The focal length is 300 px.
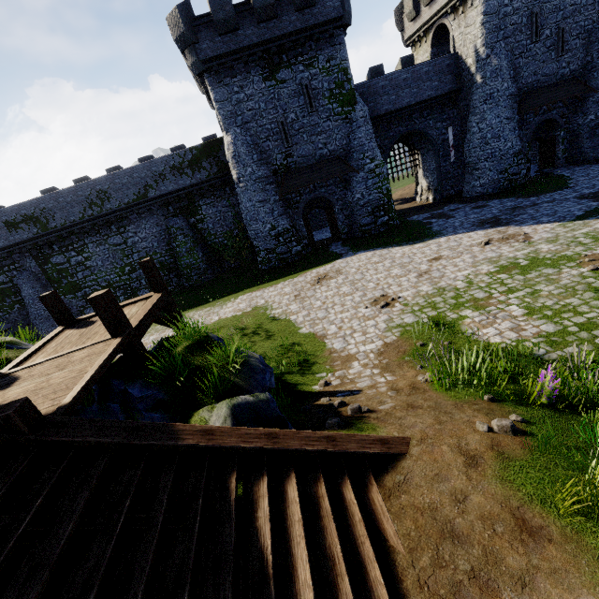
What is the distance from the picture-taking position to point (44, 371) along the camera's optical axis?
5.86 m

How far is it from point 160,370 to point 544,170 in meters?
34.1

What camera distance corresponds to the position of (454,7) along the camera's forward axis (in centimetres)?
2308

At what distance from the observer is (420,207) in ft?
96.7

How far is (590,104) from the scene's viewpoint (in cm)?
2366

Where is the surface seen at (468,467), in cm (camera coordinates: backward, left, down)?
(-417, -235, 234)

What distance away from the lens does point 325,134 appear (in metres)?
22.2

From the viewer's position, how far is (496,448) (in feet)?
14.6

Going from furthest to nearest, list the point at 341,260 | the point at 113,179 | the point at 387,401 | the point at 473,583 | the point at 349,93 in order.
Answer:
the point at 113,179 → the point at 349,93 → the point at 341,260 → the point at 387,401 → the point at 473,583

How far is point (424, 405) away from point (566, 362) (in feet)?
13.2

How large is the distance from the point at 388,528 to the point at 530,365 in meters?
6.00

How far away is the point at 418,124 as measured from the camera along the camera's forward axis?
85.4 ft

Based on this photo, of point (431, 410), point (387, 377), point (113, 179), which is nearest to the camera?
point (431, 410)

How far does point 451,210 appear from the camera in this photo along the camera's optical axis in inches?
943

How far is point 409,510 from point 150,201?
88.1ft

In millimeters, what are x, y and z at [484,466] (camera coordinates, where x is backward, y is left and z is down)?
(-4129, -2548, 2303)

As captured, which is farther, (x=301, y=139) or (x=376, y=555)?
(x=301, y=139)

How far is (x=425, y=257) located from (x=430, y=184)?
17737 millimetres

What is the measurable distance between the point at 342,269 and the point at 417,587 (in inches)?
622

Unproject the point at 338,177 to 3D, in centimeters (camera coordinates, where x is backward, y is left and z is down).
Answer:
(-2255, -292, -919)

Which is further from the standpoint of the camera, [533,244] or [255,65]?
[255,65]

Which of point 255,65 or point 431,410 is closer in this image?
point 431,410

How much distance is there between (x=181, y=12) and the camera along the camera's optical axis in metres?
17.8
